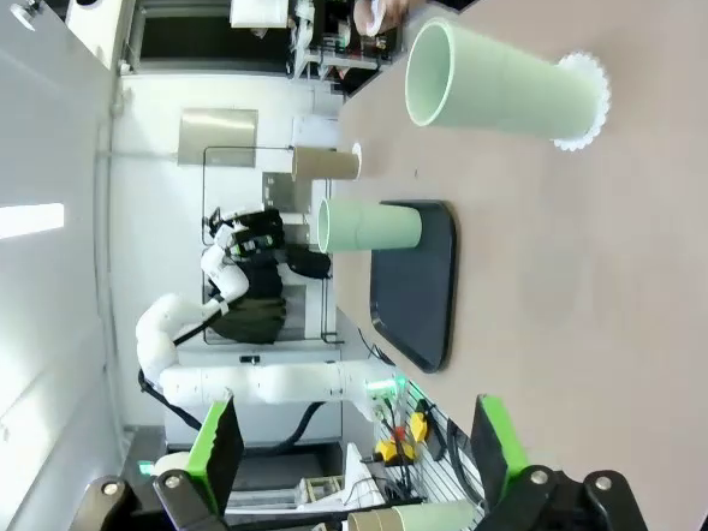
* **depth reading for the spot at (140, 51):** 3.86 m
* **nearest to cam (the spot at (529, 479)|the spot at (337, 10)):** the spot at (529, 479)
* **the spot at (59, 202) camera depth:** 2.75 m
